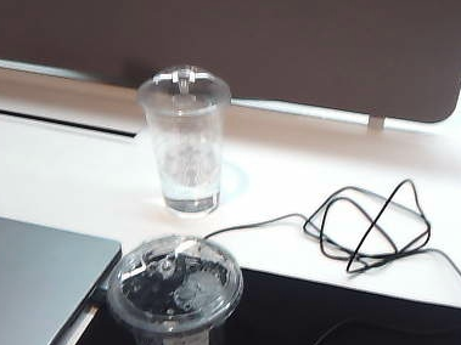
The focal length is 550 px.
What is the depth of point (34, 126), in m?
0.786
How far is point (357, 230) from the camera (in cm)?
61.7
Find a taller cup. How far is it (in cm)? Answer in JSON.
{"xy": [184, 99], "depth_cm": 55.6}
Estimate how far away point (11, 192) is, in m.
0.662
